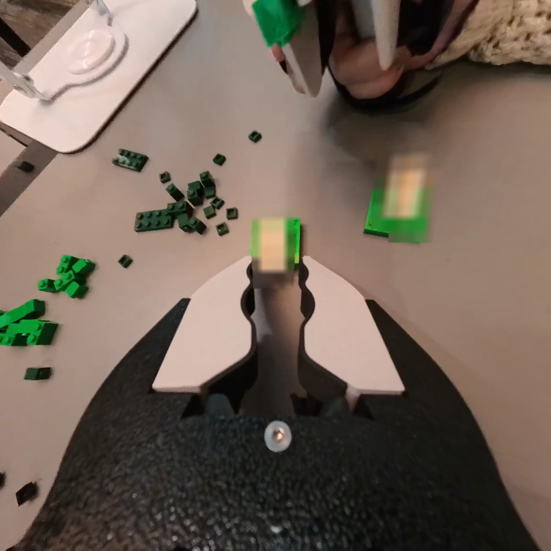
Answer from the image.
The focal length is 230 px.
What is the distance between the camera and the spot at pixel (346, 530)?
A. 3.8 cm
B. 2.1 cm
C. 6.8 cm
A
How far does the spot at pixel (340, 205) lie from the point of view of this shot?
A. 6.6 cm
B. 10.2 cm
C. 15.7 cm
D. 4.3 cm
C
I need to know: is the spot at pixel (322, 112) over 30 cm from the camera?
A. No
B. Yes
A
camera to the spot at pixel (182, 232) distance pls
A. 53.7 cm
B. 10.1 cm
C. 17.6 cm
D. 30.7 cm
C
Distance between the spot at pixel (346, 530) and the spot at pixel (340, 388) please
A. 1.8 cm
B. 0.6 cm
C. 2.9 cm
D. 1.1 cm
C
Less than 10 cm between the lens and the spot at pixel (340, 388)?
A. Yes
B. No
A
